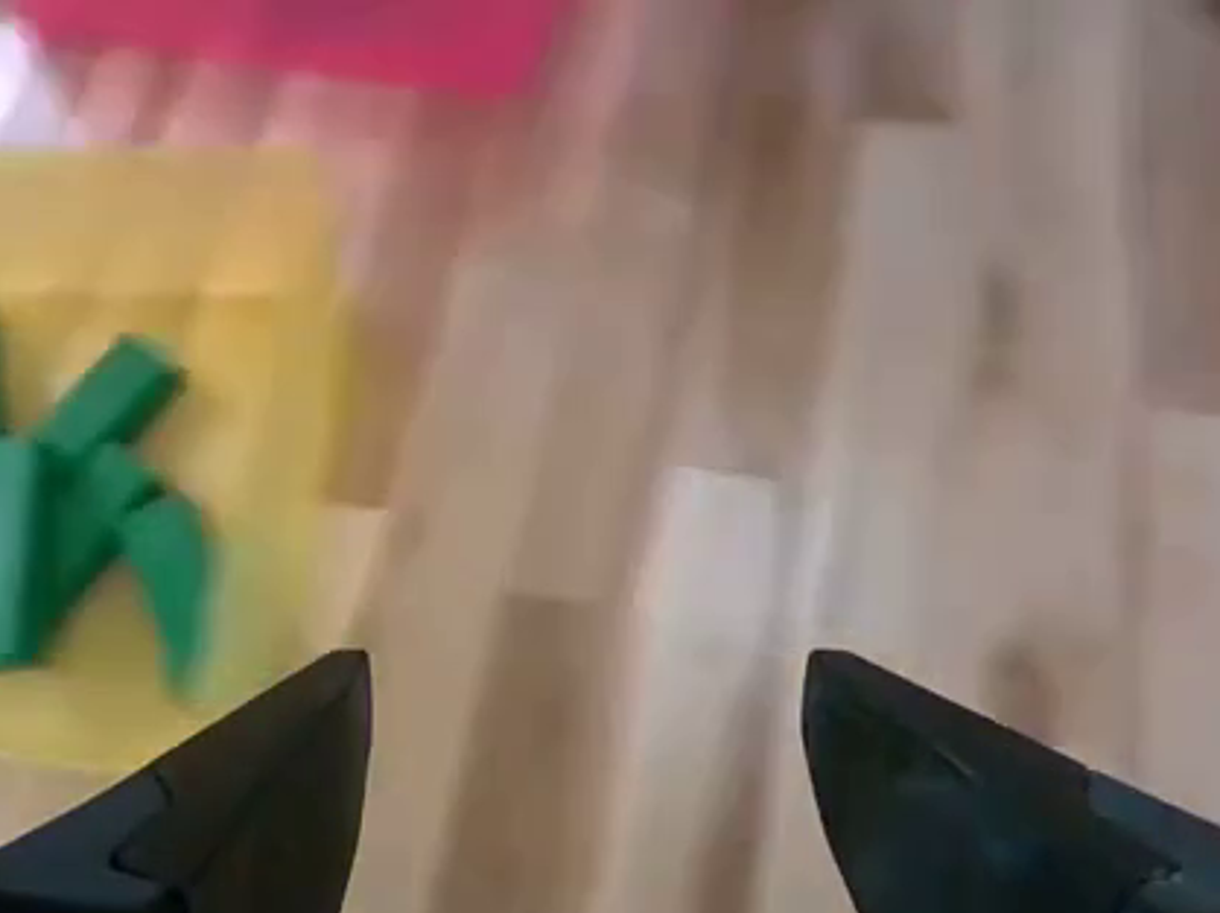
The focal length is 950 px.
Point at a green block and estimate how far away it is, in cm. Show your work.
Pixel: (126, 389)
Endpoints: (62, 453), (161, 354)
Span in the image = √((161 - 62)² + (453 - 354)²) = 140 px
True span ≈ 4.7 cm
Depth = focal length · true span / span in the image = 950 · 4.7 / 140 = 31.9 cm
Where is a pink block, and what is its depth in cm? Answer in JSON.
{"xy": [462, 45], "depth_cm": 34.3}
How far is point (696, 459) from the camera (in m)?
0.301
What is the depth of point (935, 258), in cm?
31.3
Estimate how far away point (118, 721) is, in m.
0.298
